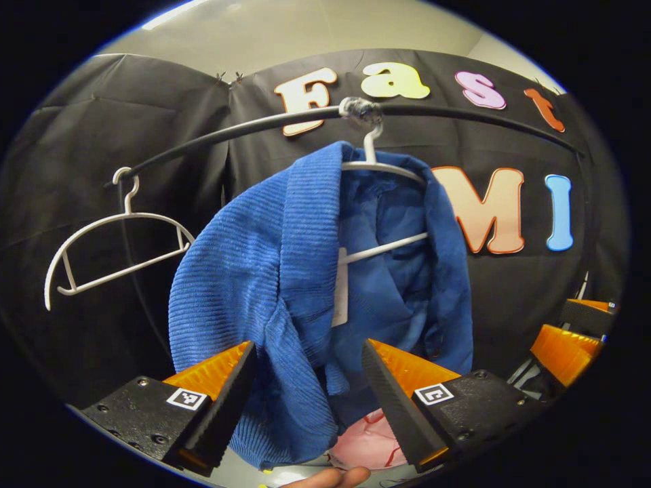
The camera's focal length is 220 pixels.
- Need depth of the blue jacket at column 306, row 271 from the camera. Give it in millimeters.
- around 143 mm
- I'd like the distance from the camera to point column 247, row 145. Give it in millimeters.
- around 737 mm
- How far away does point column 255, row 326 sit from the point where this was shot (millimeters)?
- around 134 mm
